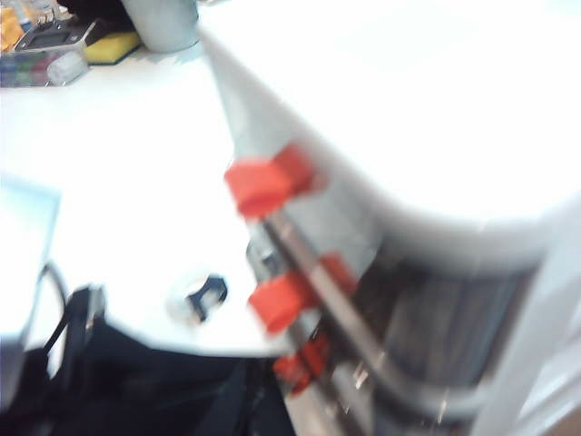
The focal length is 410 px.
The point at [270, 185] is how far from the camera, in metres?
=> The depth is 0.103m.
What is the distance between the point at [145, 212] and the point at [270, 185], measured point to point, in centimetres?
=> 40.0cm or so.
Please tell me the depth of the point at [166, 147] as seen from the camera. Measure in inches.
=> Roughly 22.3in from the viewpoint.
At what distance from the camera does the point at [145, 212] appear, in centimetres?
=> 46.8cm or so.
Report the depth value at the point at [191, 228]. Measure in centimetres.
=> Maybe 43.6cm.
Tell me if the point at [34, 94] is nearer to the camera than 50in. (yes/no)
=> Yes
